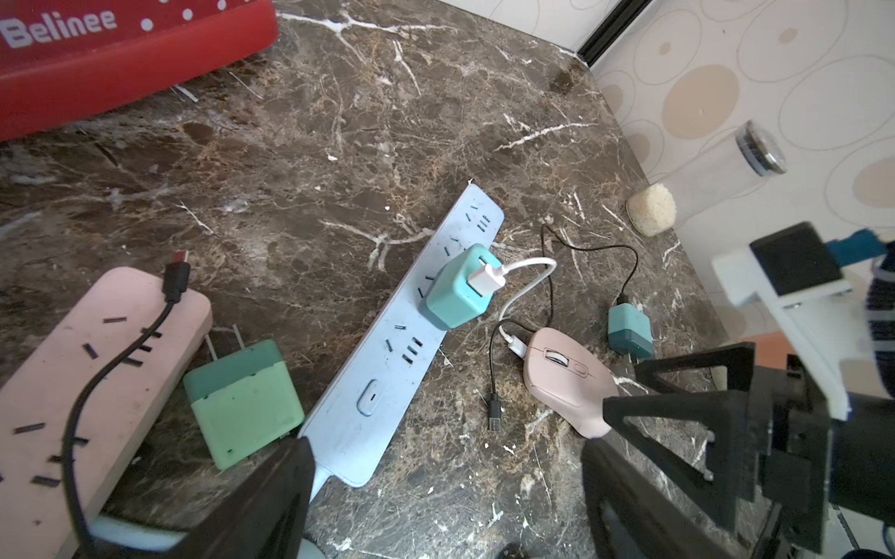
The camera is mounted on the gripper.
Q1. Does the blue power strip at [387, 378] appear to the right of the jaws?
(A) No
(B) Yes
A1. (A)

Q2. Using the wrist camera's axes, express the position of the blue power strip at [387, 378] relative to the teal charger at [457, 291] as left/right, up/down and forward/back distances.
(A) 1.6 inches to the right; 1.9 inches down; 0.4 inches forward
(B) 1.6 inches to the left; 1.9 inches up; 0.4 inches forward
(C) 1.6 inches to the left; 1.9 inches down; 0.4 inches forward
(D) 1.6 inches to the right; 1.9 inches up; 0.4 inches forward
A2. (C)

